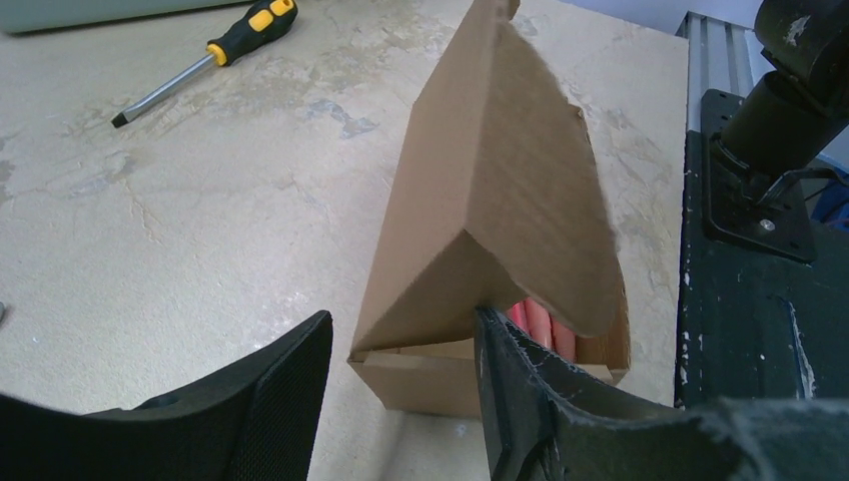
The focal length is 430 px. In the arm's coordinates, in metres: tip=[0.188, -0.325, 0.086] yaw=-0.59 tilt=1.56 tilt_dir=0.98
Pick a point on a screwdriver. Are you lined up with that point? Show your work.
Screwdriver: pixel (263, 25)
Spot straight below the gripper: (408, 314)
Gap right in the image ≈ -0.133 m
Gap up in the image ≈ 0.306 m
Image right, in the arm's axes = (cos(yaw), sin(yaw)) = (cos(-0.59), sin(-0.59)) = (0.831, -0.556)
Image up, in the arm's axes = (-sin(yaw), cos(yaw)) = (0.556, 0.831)
Move = gap right × image right + gap up × image up = -0.133 × (0.831, -0.556) + 0.306 × (0.556, 0.831) = (0.060, 0.328) m
Target = tip + move = (0.188, -0.325) + (0.060, 0.328) = (0.248, 0.003) m
Length of the move = √(0.060² + 0.328²) = 0.333 m
Lined up (within 0.02 m)? 0.333 ≥ 0.02, so no
